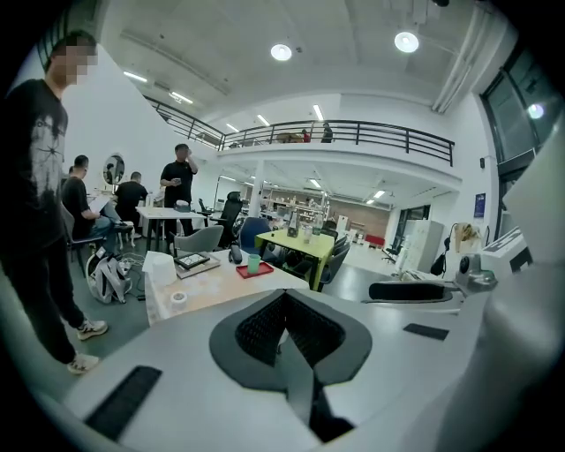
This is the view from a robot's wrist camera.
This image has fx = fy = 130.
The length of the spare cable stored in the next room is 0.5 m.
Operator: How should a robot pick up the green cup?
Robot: Grip it gently around its sides and keep it upright in case there is something in it.
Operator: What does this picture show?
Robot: It is a wide fisheye view of a bright indoor workspace with tables, chairs, several people on the left and an upper level with a dark railing, seen from above a gripper.
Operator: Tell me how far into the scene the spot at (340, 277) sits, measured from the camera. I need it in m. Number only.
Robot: 2.72
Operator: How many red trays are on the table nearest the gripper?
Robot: There is one red tray on that table.
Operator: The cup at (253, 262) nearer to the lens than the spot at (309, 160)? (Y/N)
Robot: Y.
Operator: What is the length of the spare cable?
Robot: The spare cable is 0.5 m long.
